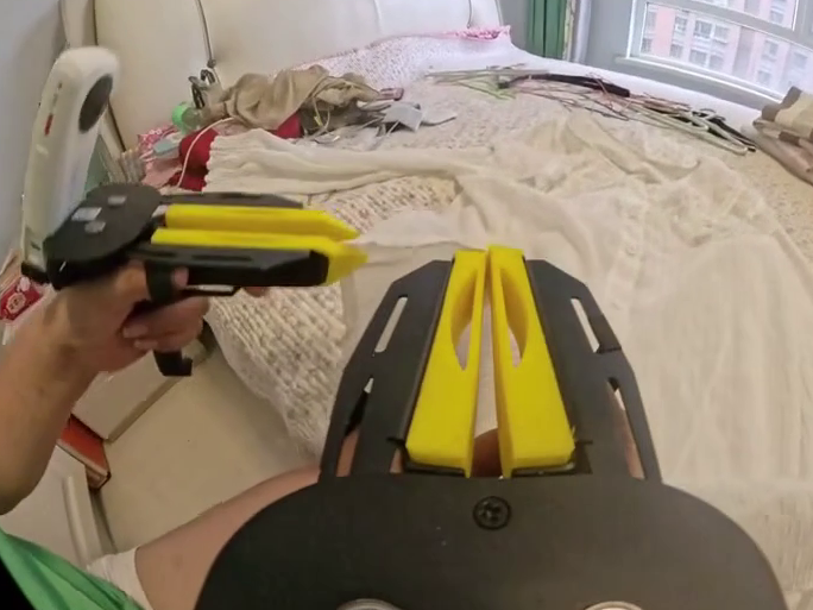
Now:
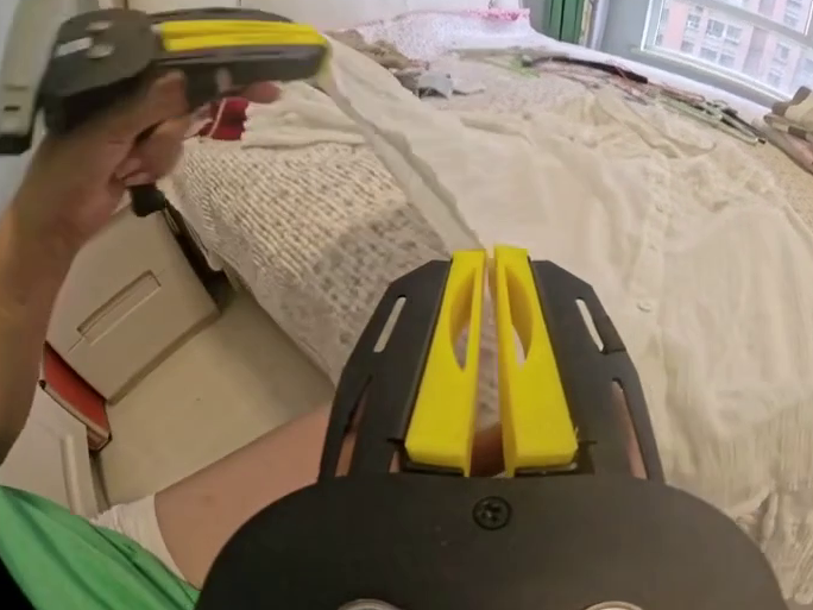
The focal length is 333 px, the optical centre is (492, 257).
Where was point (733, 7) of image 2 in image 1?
[719, 8]
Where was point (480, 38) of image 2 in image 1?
[458, 59]
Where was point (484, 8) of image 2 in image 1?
[462, 29]
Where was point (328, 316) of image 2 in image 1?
[276, 389]
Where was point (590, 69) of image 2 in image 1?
[570, 85]
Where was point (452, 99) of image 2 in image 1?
[419, 132]
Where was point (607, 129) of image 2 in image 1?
[579, 157]
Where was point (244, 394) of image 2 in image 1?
[234, 435]
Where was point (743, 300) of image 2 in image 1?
[720, 362]
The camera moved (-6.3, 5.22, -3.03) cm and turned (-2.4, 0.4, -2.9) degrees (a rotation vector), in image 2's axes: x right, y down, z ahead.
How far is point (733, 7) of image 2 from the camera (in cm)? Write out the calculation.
In image 1: (719, 8)
Lens distortion: too large to triangulate
Depth ≈ 162.1 cm
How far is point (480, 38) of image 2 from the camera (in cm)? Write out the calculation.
In image 1: (458, 59)
Lens distortion: too large to triangulate
Depth ≈ 136.0 cm
